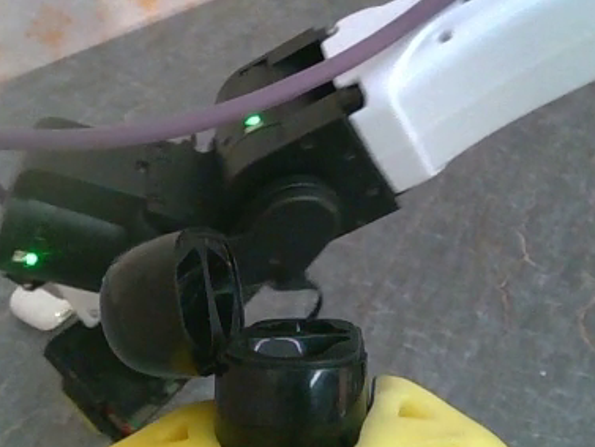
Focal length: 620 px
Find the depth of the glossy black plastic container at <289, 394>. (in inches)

Along the camera's viewing axis, the glossy black plastic container at <289, 394> is 3.0 in out.

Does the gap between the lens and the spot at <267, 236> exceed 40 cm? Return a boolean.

False

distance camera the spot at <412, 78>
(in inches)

From the viewpoint of this photo, the spot at <412, 78> is 8.6 in away.

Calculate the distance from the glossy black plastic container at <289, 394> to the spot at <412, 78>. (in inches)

The distance of the glossy black plastic container at <289, 394> from the spot at <412, 78> is about 6.5 in.

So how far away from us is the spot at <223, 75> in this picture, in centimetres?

From the lens, the spot at <223, 75> is about 73.2 cm away.

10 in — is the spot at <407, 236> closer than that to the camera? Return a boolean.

False

